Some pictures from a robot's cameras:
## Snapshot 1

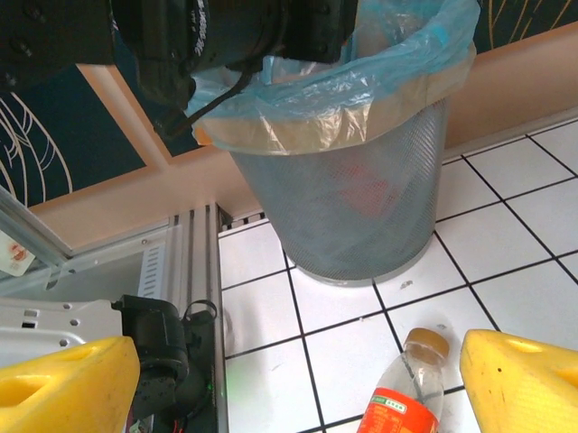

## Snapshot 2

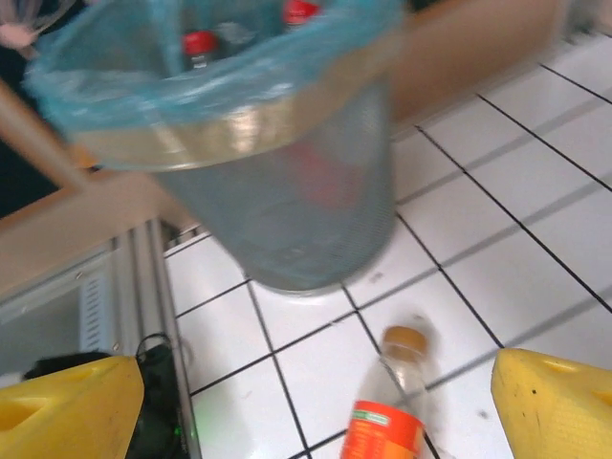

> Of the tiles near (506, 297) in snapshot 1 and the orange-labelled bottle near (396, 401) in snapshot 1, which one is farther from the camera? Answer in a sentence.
The tiles are further.
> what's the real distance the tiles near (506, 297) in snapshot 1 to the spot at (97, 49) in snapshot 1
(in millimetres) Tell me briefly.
roughly 426 mm
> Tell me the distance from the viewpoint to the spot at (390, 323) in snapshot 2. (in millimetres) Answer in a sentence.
That's 385 mm.
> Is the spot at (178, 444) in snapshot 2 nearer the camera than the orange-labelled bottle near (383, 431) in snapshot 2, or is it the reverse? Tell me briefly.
The orange-labelled bottle near (383, 431) in snapshot 2.
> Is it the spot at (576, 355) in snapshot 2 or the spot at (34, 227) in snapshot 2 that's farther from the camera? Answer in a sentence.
That's the spot at (34, 227) in snapshot 2.
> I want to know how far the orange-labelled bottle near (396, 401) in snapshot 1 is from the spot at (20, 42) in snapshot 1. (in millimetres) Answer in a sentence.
My estimate is 334 mm.
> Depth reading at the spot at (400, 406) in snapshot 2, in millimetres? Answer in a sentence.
The spot at (400, 406) in snapshot 2 sits about 297 mm away.
